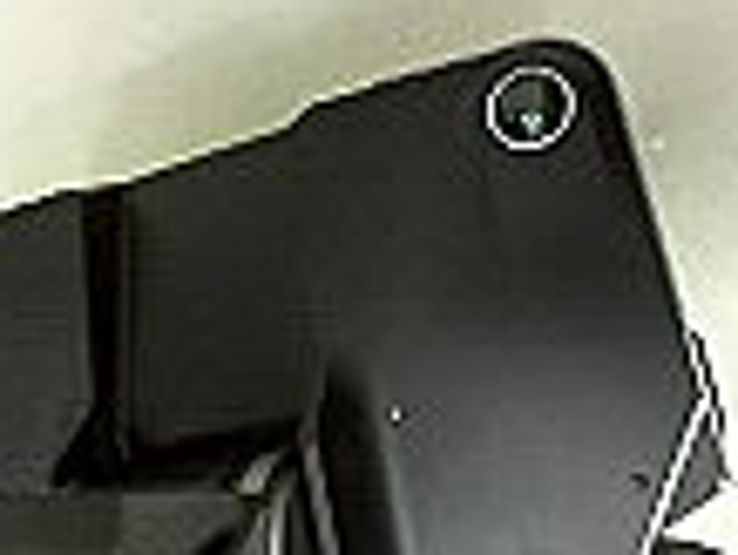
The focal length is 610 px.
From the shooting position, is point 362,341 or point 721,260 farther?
point 721,260

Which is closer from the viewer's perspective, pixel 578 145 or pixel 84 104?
pixel 578 145

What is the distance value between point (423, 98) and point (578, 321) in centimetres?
17.8

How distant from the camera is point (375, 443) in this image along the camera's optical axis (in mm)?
387

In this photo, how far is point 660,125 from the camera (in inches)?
24.42

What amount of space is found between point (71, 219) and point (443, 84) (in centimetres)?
32.6

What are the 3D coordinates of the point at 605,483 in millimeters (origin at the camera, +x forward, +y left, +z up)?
(354, -137, -120)

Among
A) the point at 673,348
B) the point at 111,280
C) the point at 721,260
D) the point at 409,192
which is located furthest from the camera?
the point at 721,260

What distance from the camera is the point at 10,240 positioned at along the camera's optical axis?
20.89 inches

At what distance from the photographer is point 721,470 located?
0.36 meters

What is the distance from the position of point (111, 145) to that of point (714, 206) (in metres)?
0.73

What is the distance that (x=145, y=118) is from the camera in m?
0.81

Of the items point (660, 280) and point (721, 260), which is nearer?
point (660, 280)

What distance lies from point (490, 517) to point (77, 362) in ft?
1.10

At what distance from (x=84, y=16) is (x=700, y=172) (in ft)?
2.63

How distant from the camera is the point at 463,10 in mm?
695

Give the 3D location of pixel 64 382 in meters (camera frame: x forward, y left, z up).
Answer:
(0.486, 0.243, -0.084)

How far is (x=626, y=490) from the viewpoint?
35.0cm

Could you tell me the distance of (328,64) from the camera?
0.74 m

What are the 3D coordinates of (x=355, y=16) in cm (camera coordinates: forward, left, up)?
(73.5, 1.6, 31.2)

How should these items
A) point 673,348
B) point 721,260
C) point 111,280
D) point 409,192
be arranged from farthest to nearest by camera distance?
point 721,260, point 111,280, point 409,192, point 673,348

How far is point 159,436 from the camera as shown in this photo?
0.48 metres

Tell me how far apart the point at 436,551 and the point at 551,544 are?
2.66 inches
